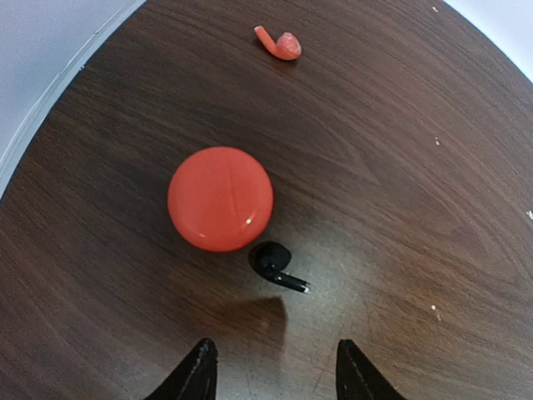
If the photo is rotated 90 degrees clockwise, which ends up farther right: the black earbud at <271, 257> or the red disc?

The red disc.

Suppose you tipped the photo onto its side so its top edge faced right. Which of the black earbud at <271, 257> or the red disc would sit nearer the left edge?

The black earbud.

